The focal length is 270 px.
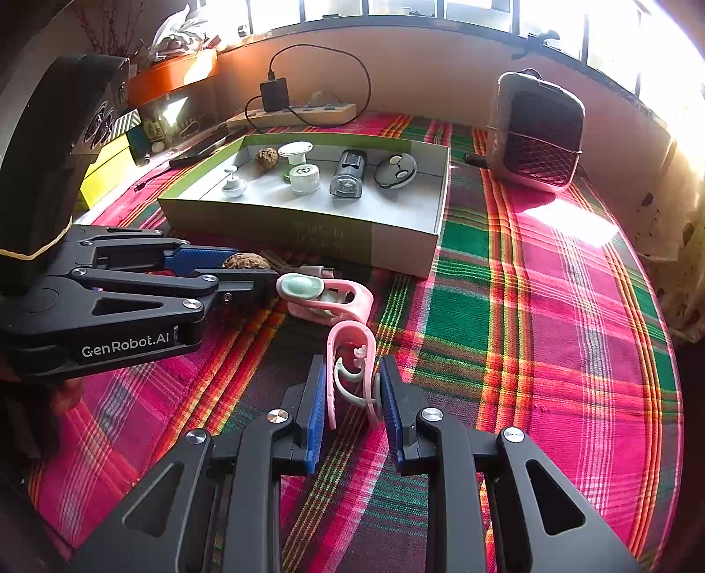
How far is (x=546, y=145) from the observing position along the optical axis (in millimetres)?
196

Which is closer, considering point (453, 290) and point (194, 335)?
point (194, 335)

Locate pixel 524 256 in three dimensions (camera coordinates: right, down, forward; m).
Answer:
(0.133, -0.030, 0.176)

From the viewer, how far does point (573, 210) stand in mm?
226

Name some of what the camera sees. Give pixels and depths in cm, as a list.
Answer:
- upright pink clip (353, 353): 12.1 cm

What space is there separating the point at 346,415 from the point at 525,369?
98mm

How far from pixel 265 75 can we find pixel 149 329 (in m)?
0.64

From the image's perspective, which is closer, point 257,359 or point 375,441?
point 375,441

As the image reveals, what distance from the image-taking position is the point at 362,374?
0.11 metres

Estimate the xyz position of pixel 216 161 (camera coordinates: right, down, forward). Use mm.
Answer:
(-148, -148, 246)

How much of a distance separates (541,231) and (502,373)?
6.13 inches

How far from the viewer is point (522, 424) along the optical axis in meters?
0.10

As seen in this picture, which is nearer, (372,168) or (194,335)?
(194,335)

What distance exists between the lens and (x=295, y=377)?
0.417 ft

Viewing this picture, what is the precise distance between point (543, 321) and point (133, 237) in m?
0.26

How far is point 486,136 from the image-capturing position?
14.60 inches

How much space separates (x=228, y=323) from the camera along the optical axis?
14.9 centimetres

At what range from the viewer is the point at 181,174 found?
0.31 meters
